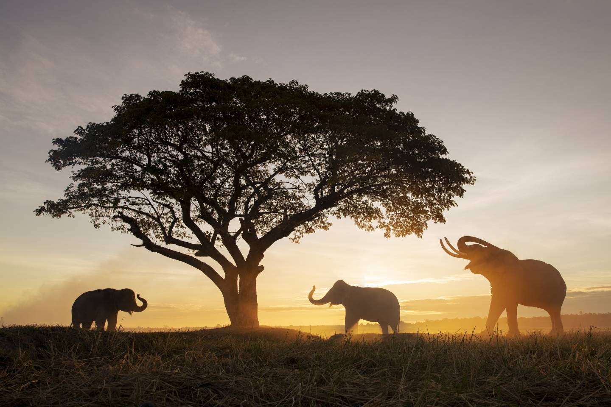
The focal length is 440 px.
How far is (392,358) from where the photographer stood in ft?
15.5

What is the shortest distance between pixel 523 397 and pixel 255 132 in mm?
14448

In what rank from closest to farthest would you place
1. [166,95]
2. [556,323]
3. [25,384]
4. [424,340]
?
[25,384] < [424,340] < [556,323] < [166,95]

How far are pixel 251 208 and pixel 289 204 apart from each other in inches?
69.1

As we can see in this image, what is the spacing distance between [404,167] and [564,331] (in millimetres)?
8473

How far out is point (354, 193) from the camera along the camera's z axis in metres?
20.2

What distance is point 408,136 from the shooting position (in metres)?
18.6

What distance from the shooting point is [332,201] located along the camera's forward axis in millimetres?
19812

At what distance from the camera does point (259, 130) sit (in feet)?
57.8

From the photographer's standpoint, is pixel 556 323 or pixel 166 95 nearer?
pixel 556 323

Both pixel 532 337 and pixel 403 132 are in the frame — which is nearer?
pixel 532 337

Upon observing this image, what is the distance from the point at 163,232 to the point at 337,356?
16.5 metres

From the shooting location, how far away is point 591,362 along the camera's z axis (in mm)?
4277

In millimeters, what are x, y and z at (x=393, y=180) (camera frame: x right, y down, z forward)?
(3945, -1041, 19781)

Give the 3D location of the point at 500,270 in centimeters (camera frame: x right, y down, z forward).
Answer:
(594, 205, 1342)

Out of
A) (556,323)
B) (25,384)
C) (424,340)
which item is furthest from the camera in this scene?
(556,323)

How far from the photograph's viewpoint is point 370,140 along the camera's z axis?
1811 cm

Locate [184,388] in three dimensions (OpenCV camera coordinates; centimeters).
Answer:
(-103, 158, 375)

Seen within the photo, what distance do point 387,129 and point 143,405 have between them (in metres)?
16.2

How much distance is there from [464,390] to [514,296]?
10795mm

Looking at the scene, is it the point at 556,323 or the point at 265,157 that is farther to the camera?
the point at 265,157

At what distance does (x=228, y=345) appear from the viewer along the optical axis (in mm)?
6609

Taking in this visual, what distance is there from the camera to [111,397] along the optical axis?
3484mm
